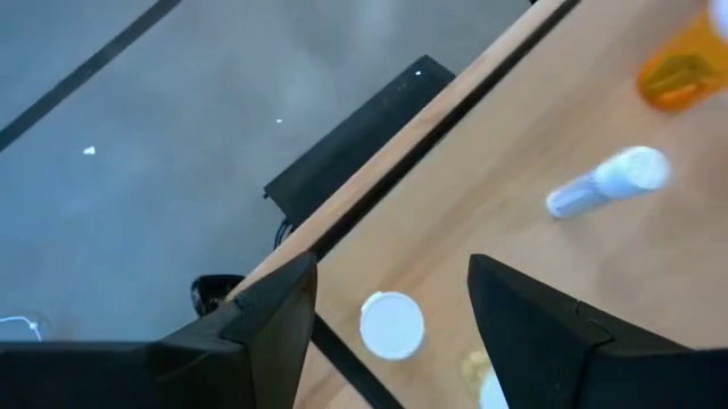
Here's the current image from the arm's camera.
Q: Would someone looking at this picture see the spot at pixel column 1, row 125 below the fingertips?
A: No.
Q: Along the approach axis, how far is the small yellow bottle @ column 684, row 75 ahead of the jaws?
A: Close to 120 mm.
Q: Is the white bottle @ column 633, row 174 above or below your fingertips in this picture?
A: In the picture, the white bottle @ column 633, row 174 is above the fingertips.
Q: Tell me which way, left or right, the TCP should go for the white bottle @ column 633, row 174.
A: Confirmed: right.
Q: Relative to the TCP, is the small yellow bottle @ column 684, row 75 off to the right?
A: yes
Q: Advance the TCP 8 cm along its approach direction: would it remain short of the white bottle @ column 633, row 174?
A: no
